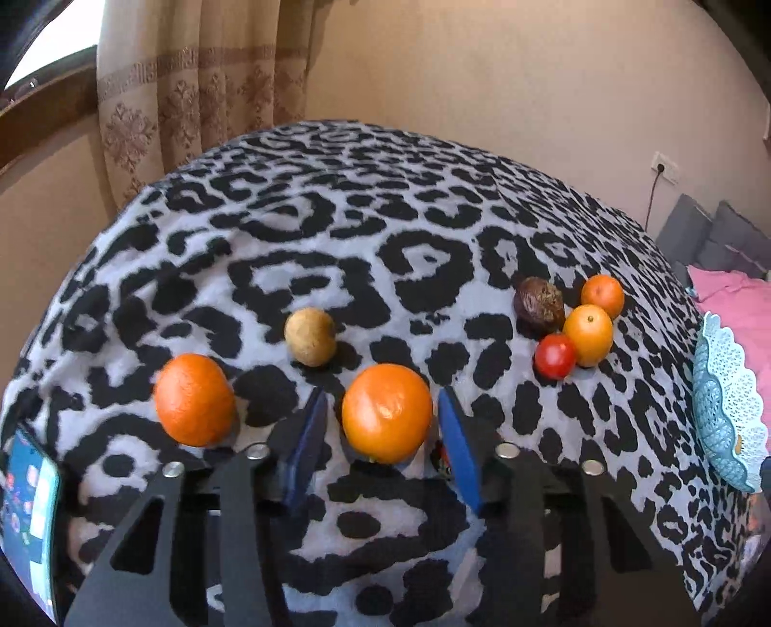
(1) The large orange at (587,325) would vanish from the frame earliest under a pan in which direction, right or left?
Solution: left
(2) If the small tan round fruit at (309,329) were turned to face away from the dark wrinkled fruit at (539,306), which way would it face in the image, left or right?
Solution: left
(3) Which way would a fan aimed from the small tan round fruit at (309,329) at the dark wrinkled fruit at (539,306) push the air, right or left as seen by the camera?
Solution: right
